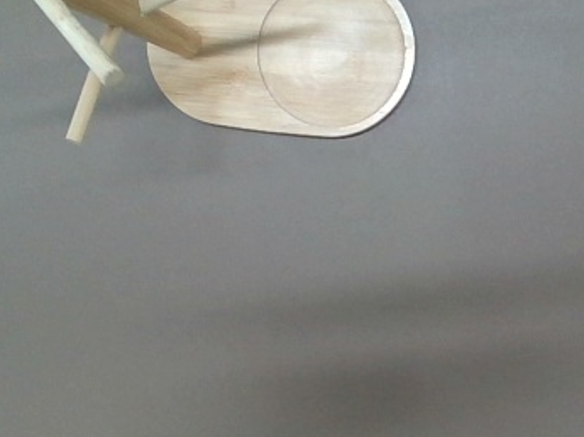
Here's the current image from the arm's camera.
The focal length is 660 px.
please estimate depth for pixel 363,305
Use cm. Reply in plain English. The distance between the lens and pixel 363,305 is 55.5 cm.
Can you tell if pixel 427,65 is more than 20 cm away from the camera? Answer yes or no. Yes.
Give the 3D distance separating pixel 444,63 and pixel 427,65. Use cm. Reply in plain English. Going straight from pixel 444,63 to pixel 427,65 covers 1.4 cm.
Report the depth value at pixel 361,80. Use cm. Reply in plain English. In camera coordinates, pixel 361,80 has a depth of 52.8 cm.
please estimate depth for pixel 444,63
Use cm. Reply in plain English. Along the camera's viewing axis, pixel 444,63 is 52.3 cm out.
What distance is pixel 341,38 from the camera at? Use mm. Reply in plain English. Pixel 341,38 is at a depth of 528 mm.
